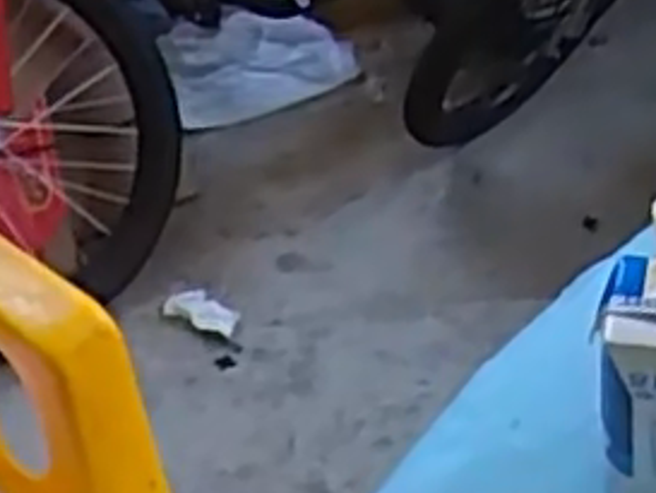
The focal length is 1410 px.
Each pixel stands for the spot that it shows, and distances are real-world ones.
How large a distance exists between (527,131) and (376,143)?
22.2 cm

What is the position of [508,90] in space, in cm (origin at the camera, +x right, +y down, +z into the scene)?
(25.8, -22.4, 201.0)

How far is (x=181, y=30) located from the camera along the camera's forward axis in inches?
85.54

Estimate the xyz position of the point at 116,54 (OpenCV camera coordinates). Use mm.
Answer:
(-272, -249, 1852)

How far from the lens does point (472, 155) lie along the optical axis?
201.4 cm

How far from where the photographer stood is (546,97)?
81.78 inches

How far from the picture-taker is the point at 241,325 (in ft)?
5.946

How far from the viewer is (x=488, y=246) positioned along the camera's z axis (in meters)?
1.782

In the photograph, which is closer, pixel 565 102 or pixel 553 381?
pixel 553 381

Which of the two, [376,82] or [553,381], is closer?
[553,381]

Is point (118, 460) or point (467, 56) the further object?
point (467, 56)

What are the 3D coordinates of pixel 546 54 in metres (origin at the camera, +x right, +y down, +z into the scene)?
(0.304, -0.268, 1.946)

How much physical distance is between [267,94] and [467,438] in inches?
64.61

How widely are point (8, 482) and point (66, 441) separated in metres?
0.081

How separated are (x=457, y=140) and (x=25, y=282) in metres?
1.076

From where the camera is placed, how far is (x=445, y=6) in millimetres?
1942

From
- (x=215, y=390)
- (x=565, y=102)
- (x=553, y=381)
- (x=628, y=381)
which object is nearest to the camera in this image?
(x=628, y=381)

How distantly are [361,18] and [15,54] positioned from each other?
586mm

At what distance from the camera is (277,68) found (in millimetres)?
2185

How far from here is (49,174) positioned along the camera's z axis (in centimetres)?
183.8

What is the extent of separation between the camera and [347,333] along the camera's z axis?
5.863ft

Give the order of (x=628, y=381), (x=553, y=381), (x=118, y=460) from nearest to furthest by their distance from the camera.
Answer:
(x=628, y=381) → (x=553, y=381) → (x=118, y=460)

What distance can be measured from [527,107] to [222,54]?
0.483 meters
